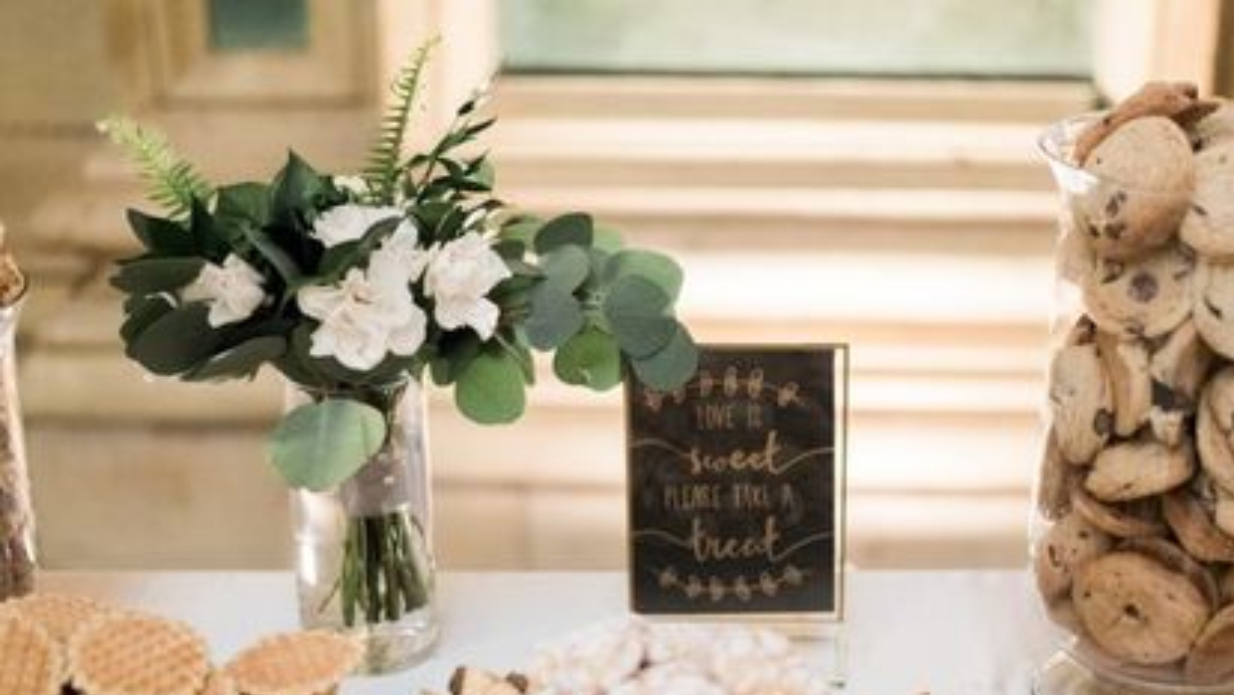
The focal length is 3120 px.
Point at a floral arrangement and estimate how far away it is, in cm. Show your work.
Location: (383, 299)
Opposite edges: (114, 275), (687, 335)
Apparent size = √((687 - 114)² + (335 - 275)²) = 576 px
Physical size ≈ 34.1 cm
Depth = focal length · physical size / apparent size = 3120 · 34.1 / 576 = 184.7 cm
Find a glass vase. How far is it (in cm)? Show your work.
Location: (374, 538)
Opposite edges: (368, 672), (377, 389)
Apparent size = √((377 - 368)² + (672 - 389)²) = 283 px
Physical size ≈ 17.7 cm
Depth = focal length · physical size / apparent size = 3120 · 17.7 / 283 = 195.1 cm
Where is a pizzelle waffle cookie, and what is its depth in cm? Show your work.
Location: (138, 663)
Opposite edges: (70, 657), (210, 666)
Apparent size = √((210 - 70)² + (666 - 657)²) = 140 px
Physical size ≈ 7.7 cm
Depth = focal length · physical size / apparent size = 3120 · 7.7 / 140 = 171.6 cm
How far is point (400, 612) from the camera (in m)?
1.965
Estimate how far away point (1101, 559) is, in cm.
182.9
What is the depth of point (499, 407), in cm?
186.2
